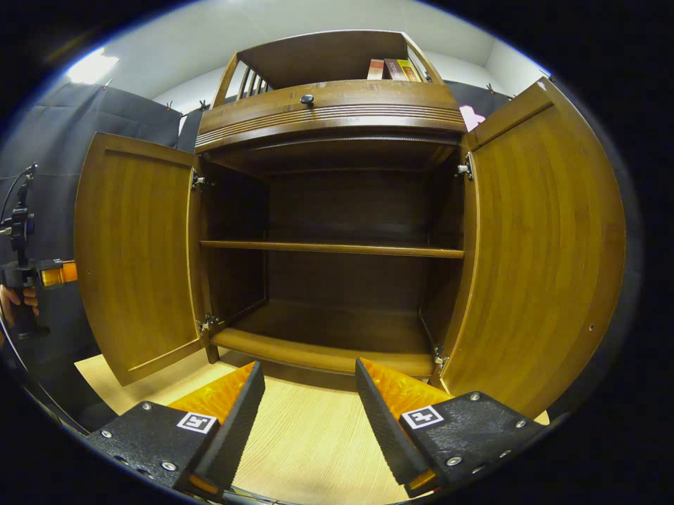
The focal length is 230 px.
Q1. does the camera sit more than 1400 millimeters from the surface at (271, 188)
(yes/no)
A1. no

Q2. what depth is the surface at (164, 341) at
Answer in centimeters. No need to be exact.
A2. 33 centimeters

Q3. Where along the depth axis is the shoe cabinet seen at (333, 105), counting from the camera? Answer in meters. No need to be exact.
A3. 0.32 meters

